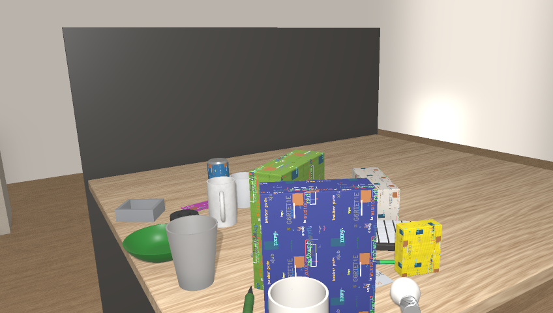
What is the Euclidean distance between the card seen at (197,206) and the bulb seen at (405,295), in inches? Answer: About 25.4 inches
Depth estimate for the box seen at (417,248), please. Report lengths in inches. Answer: About 29.1 inches
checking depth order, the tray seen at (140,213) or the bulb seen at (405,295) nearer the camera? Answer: The bulb
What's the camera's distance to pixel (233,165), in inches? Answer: About 60.4 inches
